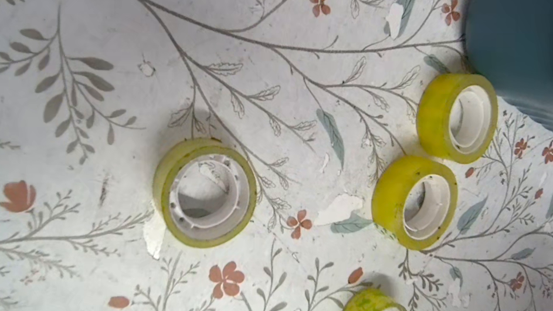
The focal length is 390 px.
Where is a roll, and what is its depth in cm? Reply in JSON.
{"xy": [206, 216], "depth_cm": 18.1}
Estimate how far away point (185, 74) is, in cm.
16.9
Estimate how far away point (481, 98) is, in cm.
23.3
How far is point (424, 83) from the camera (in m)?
0.232
